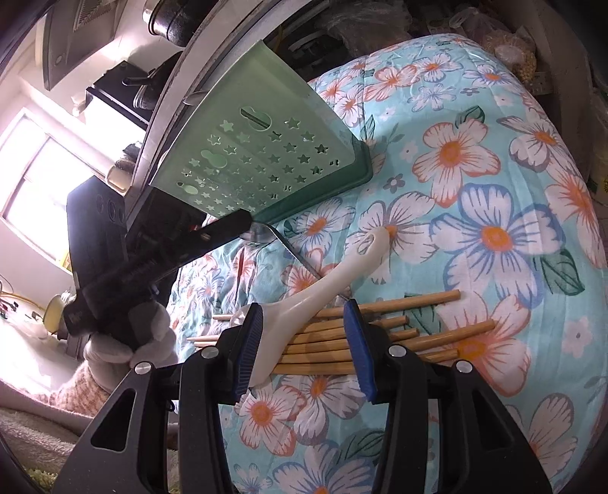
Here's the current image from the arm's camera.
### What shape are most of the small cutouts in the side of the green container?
Stars

### Verify: the spot at 258,151 has smaller depth from the camera than the white rice paddle at 334,281.
No.

### Who's farther from the camera here, the surface at 369,336 or the spot at 300,258?
The spot at 300,258.

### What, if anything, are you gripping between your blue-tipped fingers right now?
Nothing clearly gripped

### What depth would a depth sensor at the camera report for the surface at 228,351?
3.2 inches.

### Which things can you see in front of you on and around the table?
Green container, white utensil, wooden sticks, floral cloth, another gripper, gloved hand

